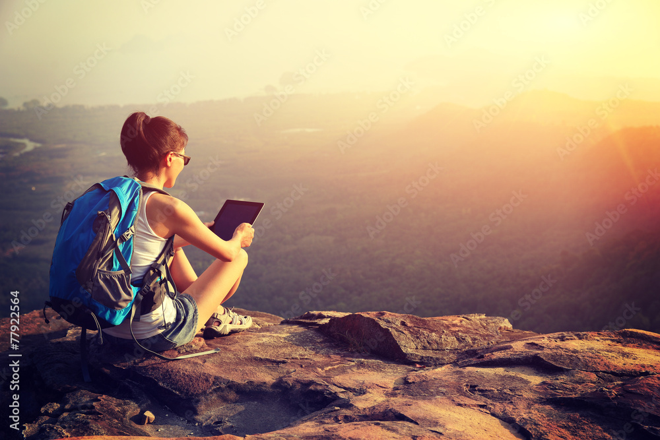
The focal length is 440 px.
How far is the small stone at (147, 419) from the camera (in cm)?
285.9
